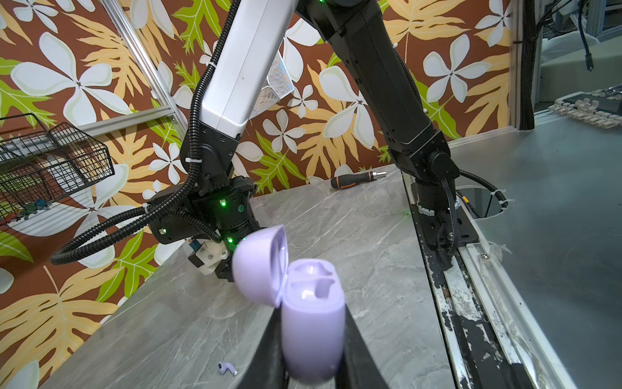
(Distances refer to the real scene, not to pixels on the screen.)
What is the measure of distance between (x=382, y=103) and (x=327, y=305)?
10.72 inches

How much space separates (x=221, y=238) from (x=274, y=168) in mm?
545

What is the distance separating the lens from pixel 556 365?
20.0cm

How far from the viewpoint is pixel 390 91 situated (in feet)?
0.900

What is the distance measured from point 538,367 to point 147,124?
3.287 ft

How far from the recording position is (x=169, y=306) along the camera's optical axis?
18.74 inches

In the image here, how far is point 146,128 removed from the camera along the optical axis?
735 millimetres

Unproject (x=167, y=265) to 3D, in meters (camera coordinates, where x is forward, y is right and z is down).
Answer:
(0.637, -0.413, 0.201)

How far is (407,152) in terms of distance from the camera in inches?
12.26

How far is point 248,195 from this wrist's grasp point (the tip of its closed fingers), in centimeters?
23.3

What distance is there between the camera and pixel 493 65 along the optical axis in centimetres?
52.8

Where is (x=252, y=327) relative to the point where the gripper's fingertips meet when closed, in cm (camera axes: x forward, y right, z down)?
(26.0, -9.2, 15.5)

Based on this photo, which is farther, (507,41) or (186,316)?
(507,41)

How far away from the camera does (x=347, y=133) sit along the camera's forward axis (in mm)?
700

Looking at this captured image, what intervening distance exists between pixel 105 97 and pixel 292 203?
0.619 meters

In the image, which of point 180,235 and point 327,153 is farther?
point 327,153

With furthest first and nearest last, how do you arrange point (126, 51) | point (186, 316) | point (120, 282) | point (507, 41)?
point (126, 51) > point (120, 282) > point (507, 41) > point (186, 316)

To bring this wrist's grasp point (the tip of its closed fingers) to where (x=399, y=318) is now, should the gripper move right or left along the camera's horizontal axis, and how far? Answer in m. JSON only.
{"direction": "right", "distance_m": 0.118}

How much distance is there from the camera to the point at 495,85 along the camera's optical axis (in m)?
0.544

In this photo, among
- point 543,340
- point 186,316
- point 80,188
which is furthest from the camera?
point 80,188

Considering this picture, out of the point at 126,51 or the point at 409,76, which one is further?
the point at 126,51

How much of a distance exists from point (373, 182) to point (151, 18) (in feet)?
2.767

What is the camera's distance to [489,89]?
55.3cm

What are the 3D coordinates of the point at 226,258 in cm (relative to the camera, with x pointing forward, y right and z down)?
(34.9, -13.2, 9.8)

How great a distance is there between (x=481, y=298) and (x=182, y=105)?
979 mm

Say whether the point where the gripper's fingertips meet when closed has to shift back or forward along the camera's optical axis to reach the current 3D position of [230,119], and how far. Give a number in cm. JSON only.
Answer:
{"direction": "forward", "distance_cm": 16.0}

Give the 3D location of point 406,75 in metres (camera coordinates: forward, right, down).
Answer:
(0.273, 0.121, -0.137)
